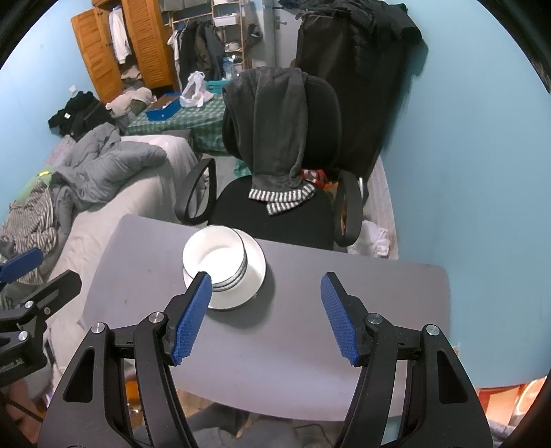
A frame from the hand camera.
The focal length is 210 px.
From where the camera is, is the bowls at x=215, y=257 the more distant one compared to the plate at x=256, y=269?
no
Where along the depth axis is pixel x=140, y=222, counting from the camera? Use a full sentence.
The z-distance from the camera to pixel x=140, y=222 is 52.2 centimetres.
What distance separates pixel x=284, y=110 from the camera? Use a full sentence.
Pixel x=284, y=110 sits 64.9 centimetres from the camera.
